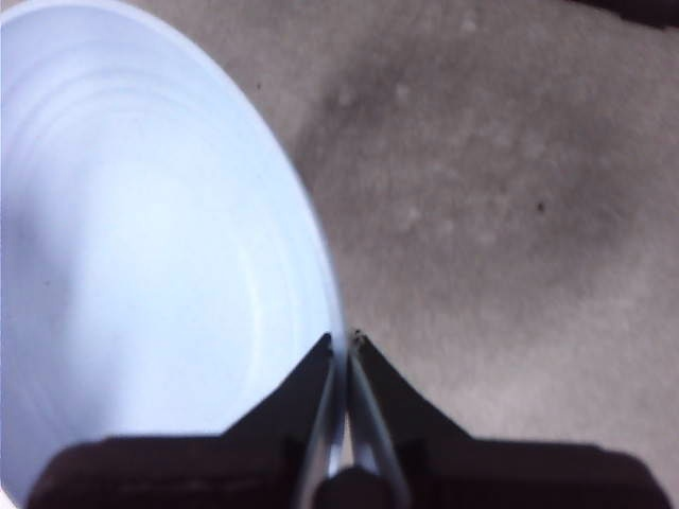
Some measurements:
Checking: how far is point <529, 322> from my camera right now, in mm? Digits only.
284

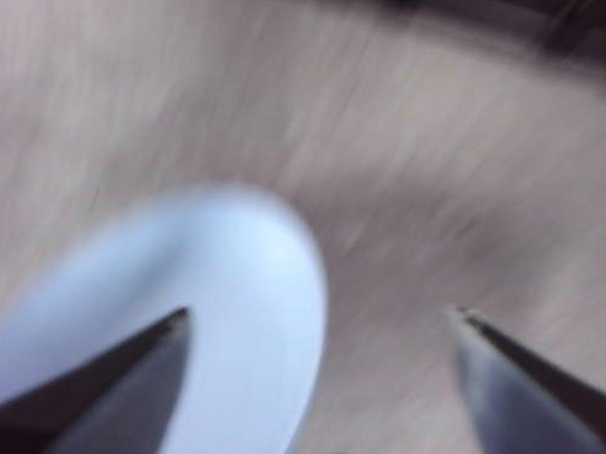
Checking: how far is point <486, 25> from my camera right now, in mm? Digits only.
346

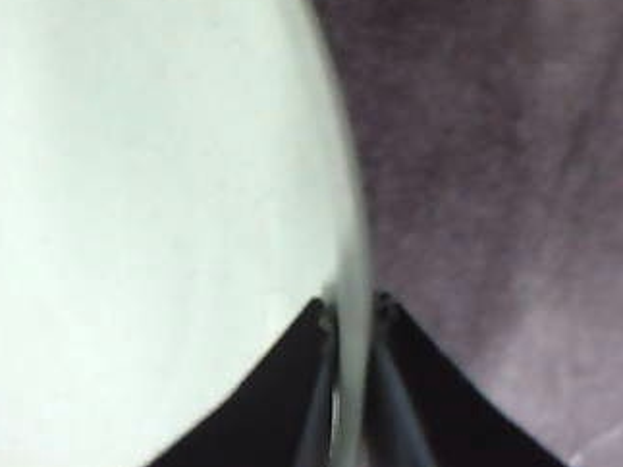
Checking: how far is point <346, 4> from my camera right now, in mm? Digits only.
143

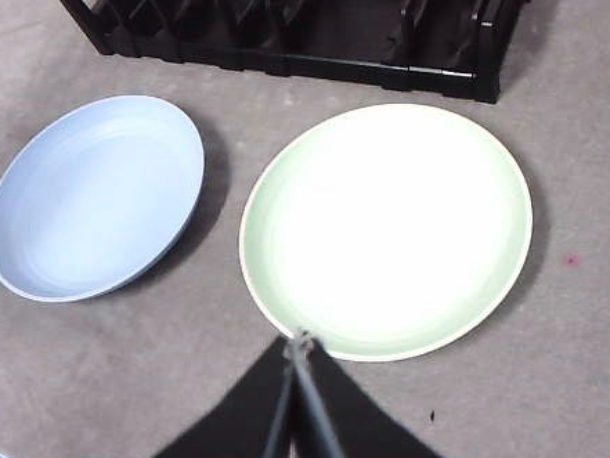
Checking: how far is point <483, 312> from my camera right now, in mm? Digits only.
384

